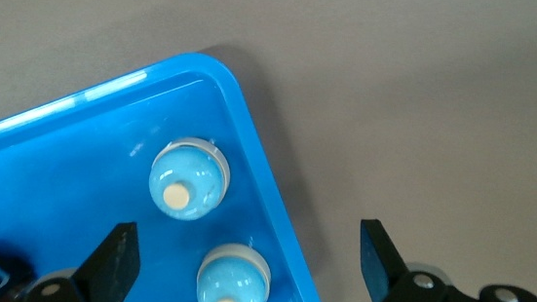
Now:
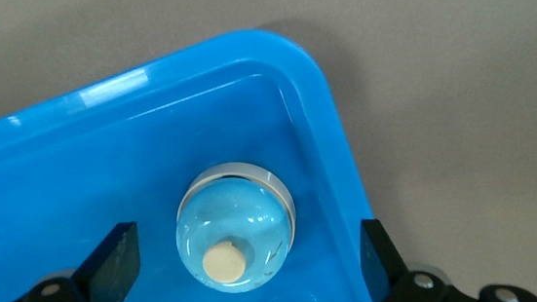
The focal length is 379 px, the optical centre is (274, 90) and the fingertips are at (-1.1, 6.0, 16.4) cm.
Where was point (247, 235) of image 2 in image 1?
[192, 180]
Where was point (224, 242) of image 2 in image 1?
[177, 183]
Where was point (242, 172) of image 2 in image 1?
[192, 143]
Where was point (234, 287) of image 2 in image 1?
[187, 216]
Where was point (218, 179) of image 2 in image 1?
[177, 147]
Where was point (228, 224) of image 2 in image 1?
[181, 173]
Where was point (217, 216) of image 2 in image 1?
[174, 168]
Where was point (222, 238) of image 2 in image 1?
[176, 181]
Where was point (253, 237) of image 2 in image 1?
[196, 181]
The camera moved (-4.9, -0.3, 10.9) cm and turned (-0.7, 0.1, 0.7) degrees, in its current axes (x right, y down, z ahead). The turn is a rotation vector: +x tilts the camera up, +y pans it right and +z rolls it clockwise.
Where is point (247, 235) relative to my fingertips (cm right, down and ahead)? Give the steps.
Same point in image 1: (192, 180)
Lens distortion: small
Corrected for the turn = (192, 180) rotated by (0.7, -0.1, -0.7) degrees = (193, 176)
Disparity in y = 176 − 235 = -59 px
Pixels from centre = 176 − 90 = 86 px
Depth = (focal length × move down − pixels from centre × move ahead) / disparity = (379 × (-0.3) − 86 × 10.9) / (-59) = (-113.7 − 937.4) / (-59) = -1051.1 / (-59) = 17.8 cm
Right of the camera = (x − centre x) × depth / focal length = (247 − 274) × 17.8 / 379 = -1.3 cm
Down from the camera = (y − centre y) × depth / focal length = (235 − 90) × 17.8 / 379 = 6.8 cm
From the fingertips = (right, down, depth) − fingertips = (-1.3, 6.8, 17.8) − (-1.1, 6.0, 16.4) = (-0.2, 0.8, 1.4) cm
Would closing now pinch that exact spot? maybe
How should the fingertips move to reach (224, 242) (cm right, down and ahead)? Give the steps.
Same point in image 1: (177, 183)
Lens distortion: small
Corrected for the turn = (177, 183) rotated by (0.7, -0.1, -0.7) degrees = (178, 179)
Disparity in y = 179 − 242 = -63 px
Pixels from centre = 179 − 90 = 89 px
Depth = (focal length × move down − pixels from centre × move ahead) / disparity = (379 × (-0.3) − 89 × 10.9) / (-63) = (-113.7 − 970.1) / (-63) = -1083.8 / (-63) = 17.2 cm
Right of the camera = (x − centre x) × depth / focal length = (224 − 274) × 17.2 / 379 = -2.3 cm
Down from the camera = (y − centre y) × depth / focal length = (242 − 90) × 17.2 / 379 = 6.9 cm
From the fingertips = (right, down, depth) − fingertips = (-2.3, 6.9, 17.2) − (-1.1, 6.0, 16.4) = (-1.2, 0.9, 0.8) cm
Would closing now pinch that exact spot? maybe
